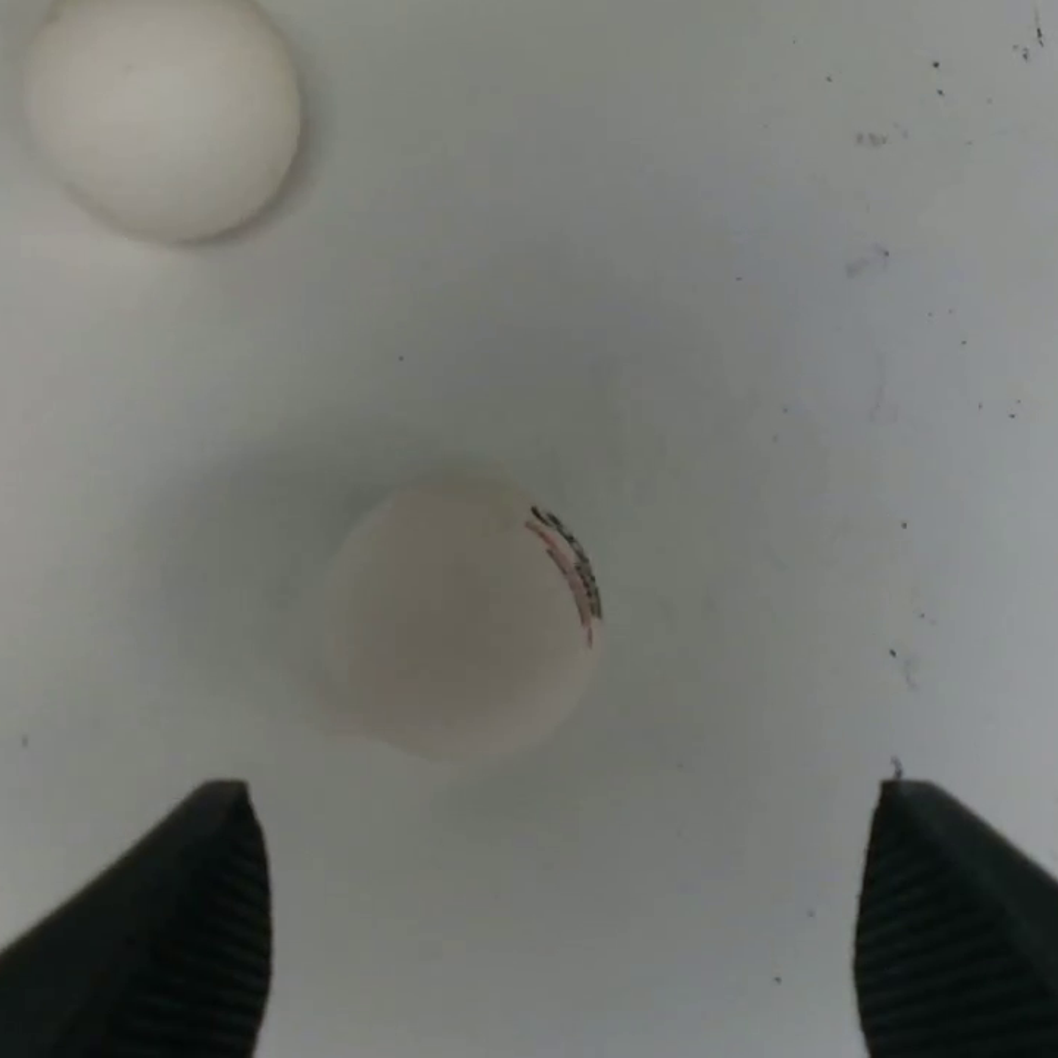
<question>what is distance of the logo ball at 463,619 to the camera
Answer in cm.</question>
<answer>21.3 cm</answer>
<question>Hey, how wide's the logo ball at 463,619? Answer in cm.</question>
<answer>4.7 cm</answer>
